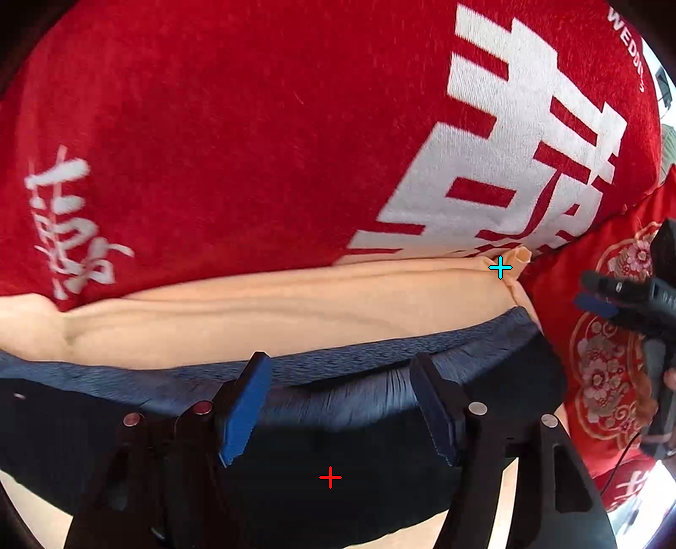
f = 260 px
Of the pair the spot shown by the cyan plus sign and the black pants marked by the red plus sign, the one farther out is the spot shown by the cyan plus sign.
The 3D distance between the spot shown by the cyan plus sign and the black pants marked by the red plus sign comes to 247 millimeters.
